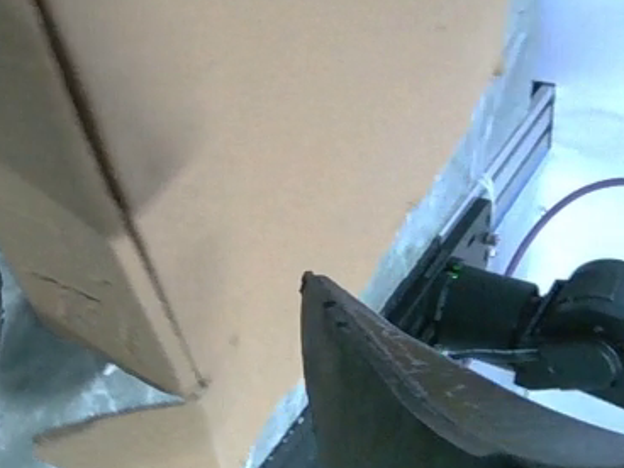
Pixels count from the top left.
What's the range from the camera to pixel (144, 16)? Use mm. 147
How much farther from the camera is pixel (596, 14) than pixel (412, 348)? Use mm. 575
How far off is pixel (33, 60) from whoever took this picture? Use mm. 132
What's the z-distance of pixel (416, 160) from the camera? Use mm. 304
Estimate depth: pixel (606, 87). Use mm. 717
what's the real distance pixel (412, 348) to pixel (33, 60)
Use mm. 86
